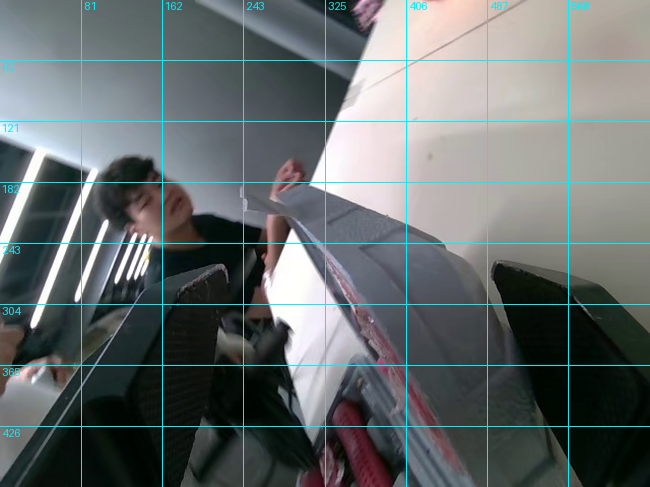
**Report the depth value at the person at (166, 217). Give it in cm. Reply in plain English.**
97.2 cm, roughly.

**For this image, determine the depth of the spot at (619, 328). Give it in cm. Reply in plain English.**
Looks like 6.2 cm.

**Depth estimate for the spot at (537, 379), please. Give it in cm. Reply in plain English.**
The camera is 7.5 cm from the spot at (537, 379).

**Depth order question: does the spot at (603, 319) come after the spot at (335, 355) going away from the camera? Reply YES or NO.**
NO

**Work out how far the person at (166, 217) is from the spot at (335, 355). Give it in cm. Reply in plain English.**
The distance is about 73.6 cm.

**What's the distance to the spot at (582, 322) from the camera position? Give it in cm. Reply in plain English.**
6.5 cm, roughly.

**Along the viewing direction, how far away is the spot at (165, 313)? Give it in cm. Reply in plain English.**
That's 6.6 cm.

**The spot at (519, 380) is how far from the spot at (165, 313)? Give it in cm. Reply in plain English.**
Close to 6.6 cm.

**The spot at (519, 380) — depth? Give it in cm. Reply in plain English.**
Somewhere near 7.5 cm.

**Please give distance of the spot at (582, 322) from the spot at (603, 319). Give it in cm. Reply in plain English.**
Roughly 0.3 cm.

